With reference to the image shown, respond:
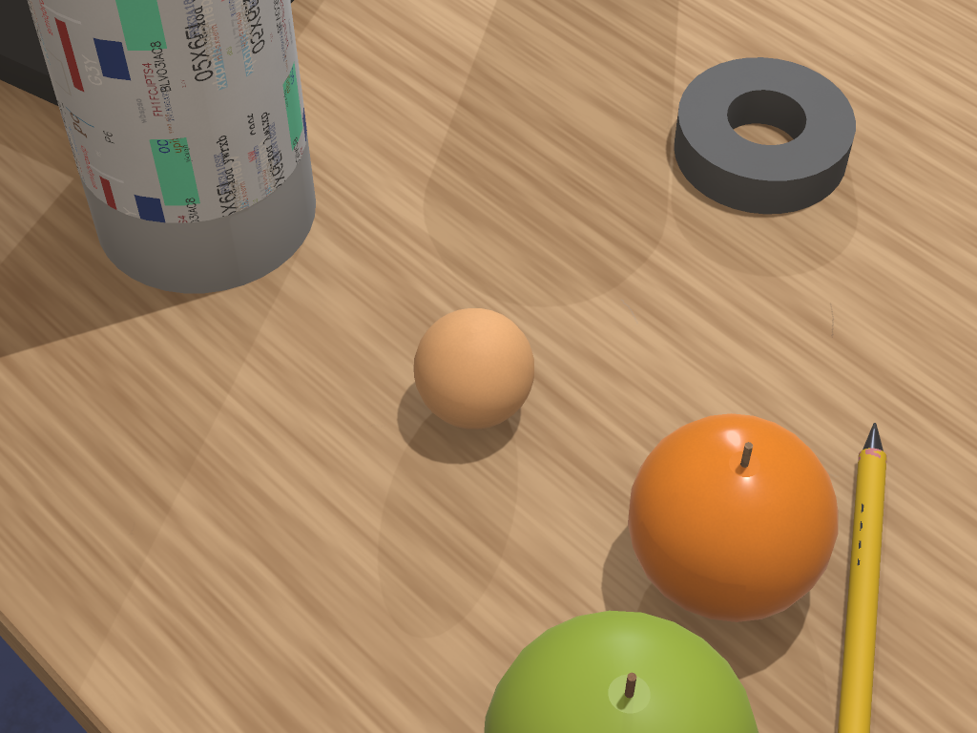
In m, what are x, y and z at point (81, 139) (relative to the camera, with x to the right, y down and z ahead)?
(-0.144, -0.080, 0.553)

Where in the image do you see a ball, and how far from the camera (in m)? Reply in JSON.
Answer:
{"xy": [474, 368], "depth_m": 0.532}

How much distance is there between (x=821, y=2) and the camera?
70.5 centimetres

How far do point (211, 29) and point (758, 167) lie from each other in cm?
22.7

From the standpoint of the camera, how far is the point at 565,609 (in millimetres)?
519

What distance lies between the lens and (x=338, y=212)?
62.8cm

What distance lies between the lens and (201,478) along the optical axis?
551 mm

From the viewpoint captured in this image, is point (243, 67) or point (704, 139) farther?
point (704, 139)

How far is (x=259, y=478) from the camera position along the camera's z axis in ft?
1.807

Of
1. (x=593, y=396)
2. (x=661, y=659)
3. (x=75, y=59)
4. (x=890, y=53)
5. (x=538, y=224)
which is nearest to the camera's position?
(x=661, y=659)

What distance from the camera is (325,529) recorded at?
1.765ft

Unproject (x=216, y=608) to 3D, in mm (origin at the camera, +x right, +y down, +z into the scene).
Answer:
(-90, 80, 520)

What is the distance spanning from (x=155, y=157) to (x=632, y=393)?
190 millimetres

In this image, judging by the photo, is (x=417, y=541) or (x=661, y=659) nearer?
(x=661, y=659)

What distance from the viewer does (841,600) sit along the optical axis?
1.710 feet

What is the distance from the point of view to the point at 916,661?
1.665 feet

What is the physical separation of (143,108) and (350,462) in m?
0.141

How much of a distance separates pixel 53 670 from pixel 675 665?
0.208 meters
